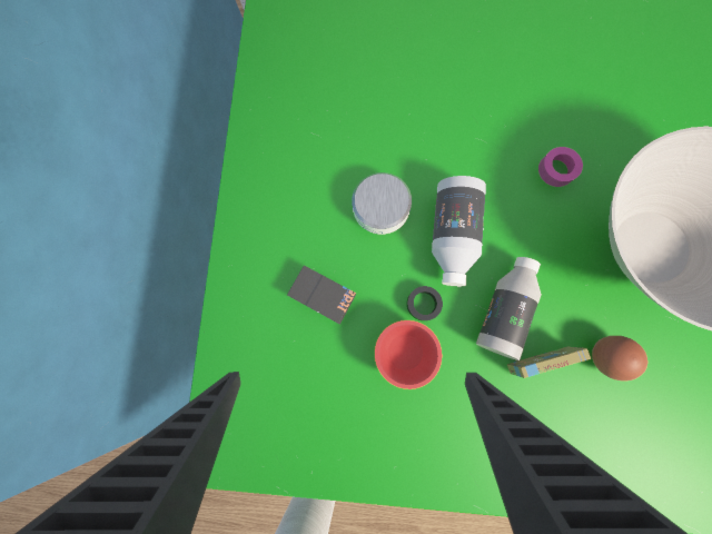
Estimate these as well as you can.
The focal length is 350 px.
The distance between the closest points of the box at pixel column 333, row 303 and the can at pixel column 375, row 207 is 9 centimetres.
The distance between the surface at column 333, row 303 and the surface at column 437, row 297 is 14 centimetres.
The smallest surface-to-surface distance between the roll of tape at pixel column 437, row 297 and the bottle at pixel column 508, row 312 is 6 centimetres.
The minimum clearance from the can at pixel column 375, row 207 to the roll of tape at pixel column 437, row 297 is 9 centimetres.
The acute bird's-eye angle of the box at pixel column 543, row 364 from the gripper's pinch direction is 16 degrees.
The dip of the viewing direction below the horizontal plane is 79 degrees.
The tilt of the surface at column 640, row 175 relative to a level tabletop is 57 degrees.
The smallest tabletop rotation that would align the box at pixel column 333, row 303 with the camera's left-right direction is 28 degrees.
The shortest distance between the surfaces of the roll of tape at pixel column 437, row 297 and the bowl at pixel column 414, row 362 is 1 centimetre.
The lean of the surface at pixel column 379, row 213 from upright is 90 degrees.
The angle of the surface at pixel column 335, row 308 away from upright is 90 degrees.
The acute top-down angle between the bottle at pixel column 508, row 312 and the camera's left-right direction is 67 degrees.
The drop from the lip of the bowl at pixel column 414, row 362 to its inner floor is 4 centimetres.
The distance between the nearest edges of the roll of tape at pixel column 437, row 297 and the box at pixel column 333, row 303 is 7 centimetres.
